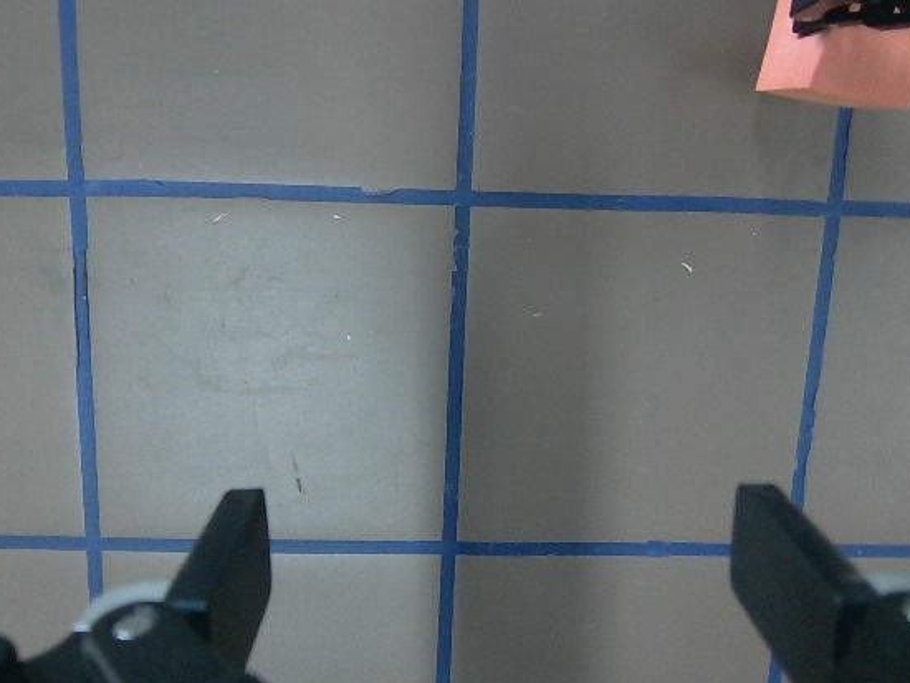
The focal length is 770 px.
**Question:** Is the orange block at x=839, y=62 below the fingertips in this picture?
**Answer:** No.

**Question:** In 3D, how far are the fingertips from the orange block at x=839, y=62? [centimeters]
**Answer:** 37 centimeters.

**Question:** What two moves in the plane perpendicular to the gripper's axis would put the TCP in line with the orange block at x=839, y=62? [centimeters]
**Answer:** Right by 19 centimeters / up by 12 centimeters.

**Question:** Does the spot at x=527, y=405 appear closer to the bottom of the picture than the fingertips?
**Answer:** No.

